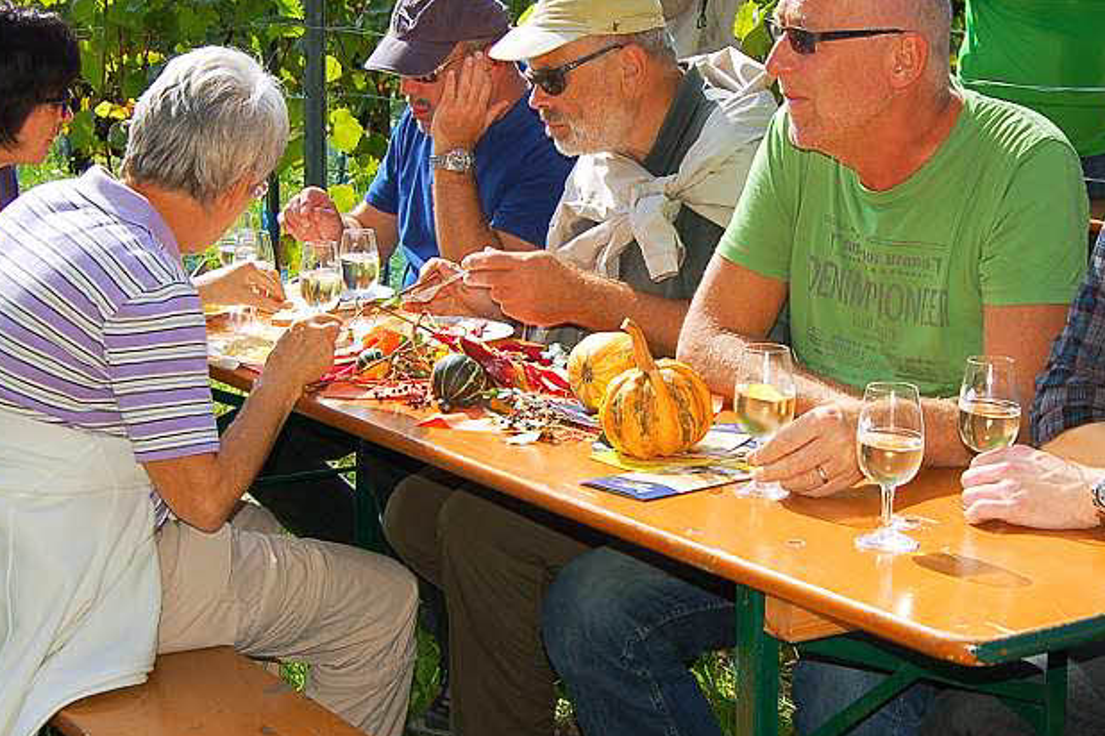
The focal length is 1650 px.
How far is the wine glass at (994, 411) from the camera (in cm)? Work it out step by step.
Opposite edges: (990, 356), (989, 452)
Physical span ~ 14.0 cm
Span in the image = sqrt((990 - 989)**2 + (452 - 356)**2) = 96 px
Distance = focal length * physical span / span in the image = 1650 * 14.0 / 96 = 240.6 cm
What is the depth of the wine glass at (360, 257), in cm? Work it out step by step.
Opposite edges: (353, 225), (366, 296)
Physical span ~ 16.3 cm
Span in the image = sqrt((366 - 353)**2 + (296 - 225)**2) = 72 px
Distance = focal length * physical span / span in the image = 1650 * 16.3 / 72 = 373.5 cm
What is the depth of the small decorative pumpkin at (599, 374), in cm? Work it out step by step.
Opposite edges: (628, 333), (575, 397)
Physical span ~ 15.2 cm
Span in the image = sqrt((628 - 575)**2 + (397 - 333)**2) = 83 px
Distance = focal length * physical span / span in the image = 1650 * 15.2 / 83 = 302.2 cm
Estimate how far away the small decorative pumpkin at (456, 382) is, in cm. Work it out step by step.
Opposite edges: (430, 382), (489, 382)
Physical span ~ 10.9 cm
Span in the image = 489 - 430 = 59 px
Distance = focal length * physical span / span in the image = 1650 * 10.9 / 59 = 304.8 cm
